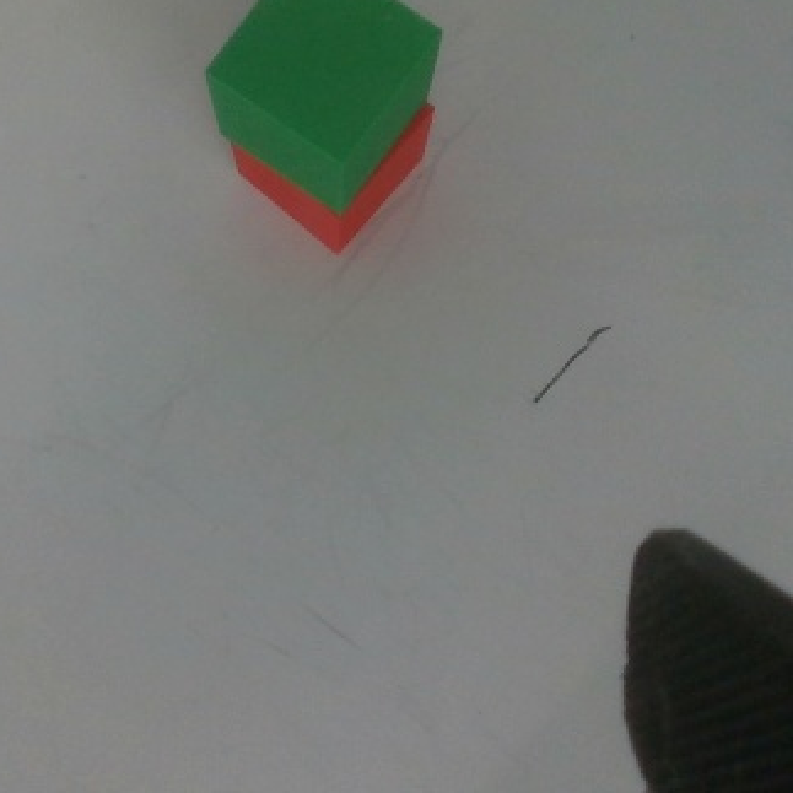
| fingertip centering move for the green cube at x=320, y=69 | Right 1 cm; up 3 cm |
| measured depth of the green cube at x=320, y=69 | 31 cm |
